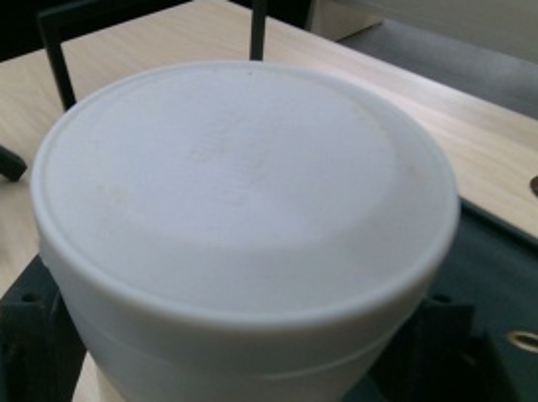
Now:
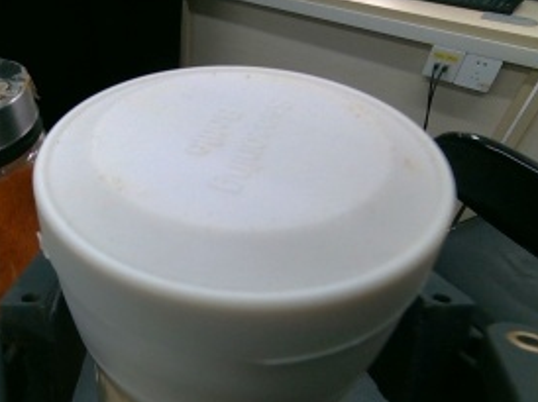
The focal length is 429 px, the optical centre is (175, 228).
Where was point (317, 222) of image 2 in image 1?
moved
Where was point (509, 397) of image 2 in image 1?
on the gripper
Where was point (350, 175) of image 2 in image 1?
moved
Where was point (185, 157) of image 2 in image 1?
moved
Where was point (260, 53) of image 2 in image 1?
out of view
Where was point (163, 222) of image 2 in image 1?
moved
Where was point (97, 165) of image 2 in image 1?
moved
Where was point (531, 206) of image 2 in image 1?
out of view
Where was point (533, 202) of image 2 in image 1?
out of view
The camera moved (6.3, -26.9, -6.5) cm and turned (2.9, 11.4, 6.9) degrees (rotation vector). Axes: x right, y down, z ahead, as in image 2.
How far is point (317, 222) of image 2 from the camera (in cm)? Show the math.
Match in image 1: it moved, so can't triangulate
Depth ≈ 5.3 cm
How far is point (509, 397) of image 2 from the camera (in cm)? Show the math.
Match in image 1: it moves with the camera, so can't triangulate
Depth ≈ 5.4 cm
